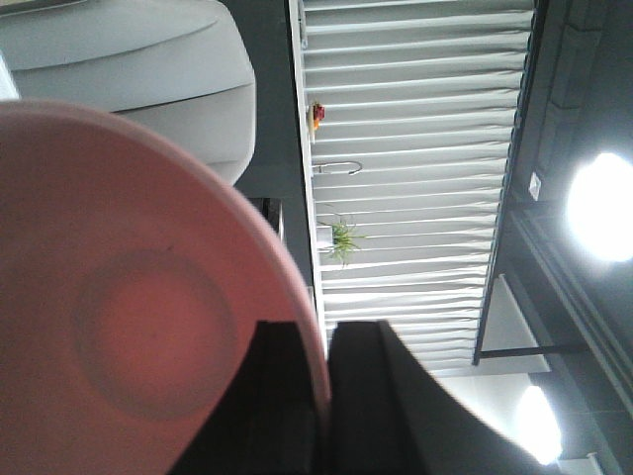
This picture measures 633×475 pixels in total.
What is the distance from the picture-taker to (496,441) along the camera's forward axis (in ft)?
0.24

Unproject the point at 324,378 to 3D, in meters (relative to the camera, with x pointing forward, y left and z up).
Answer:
(0.095, -0.002, -0.030)

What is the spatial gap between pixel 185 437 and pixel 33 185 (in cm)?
9.3

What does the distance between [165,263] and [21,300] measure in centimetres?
4.6

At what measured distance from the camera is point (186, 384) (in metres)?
0.17

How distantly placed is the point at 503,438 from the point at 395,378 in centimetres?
2.1

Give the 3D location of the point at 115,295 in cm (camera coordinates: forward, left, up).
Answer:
(16.8, 6.8, -2.4)

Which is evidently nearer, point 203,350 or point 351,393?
point 351,393

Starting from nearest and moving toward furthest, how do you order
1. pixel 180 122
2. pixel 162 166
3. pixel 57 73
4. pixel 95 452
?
pixel 162 166, pixel 95 452, pixel 57 73, pixel 180 122

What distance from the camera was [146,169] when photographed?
0.448 ft

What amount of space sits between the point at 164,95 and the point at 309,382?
3.234ft

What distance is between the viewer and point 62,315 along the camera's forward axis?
0.544 feet

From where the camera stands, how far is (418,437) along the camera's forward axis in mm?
75

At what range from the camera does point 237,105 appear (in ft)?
3.48

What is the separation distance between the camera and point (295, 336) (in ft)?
0.35

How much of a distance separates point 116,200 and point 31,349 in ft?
0.19

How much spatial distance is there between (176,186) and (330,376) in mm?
73

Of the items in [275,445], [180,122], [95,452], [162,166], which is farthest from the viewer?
[180,122]

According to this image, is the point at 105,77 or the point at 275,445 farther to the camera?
the point at 105,77

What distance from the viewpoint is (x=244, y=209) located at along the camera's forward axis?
10.5 centimetres

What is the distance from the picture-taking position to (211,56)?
0.96 m

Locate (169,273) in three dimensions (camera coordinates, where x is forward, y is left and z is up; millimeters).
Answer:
(165, 49, -16)

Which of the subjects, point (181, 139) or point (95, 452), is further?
point (181, 139)
